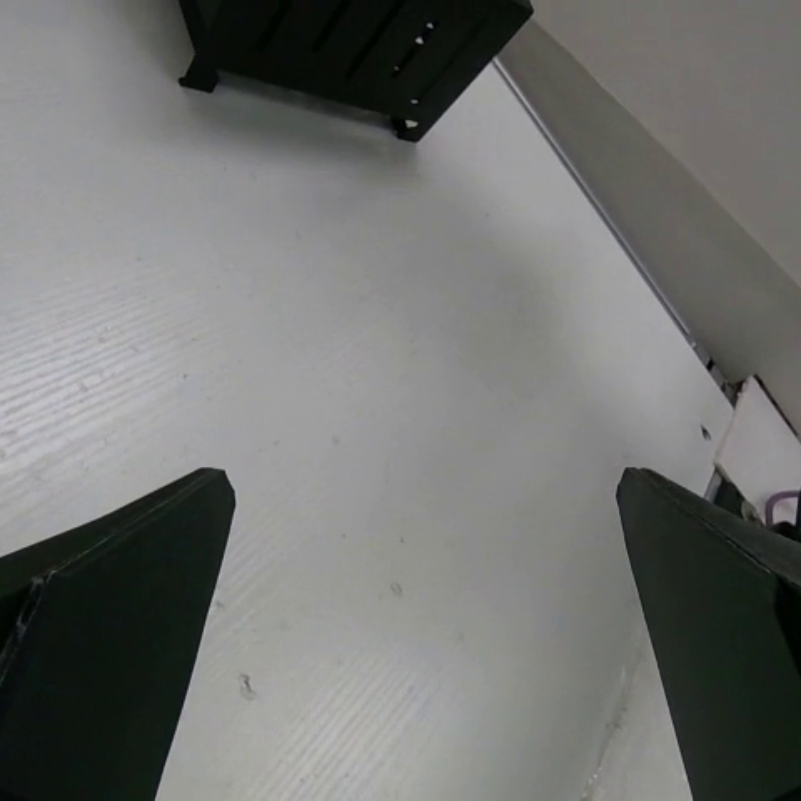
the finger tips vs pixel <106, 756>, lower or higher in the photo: higher
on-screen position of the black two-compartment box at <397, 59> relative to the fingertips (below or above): above
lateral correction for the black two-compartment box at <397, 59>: left
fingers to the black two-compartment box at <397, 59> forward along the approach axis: 35.7 centimetres
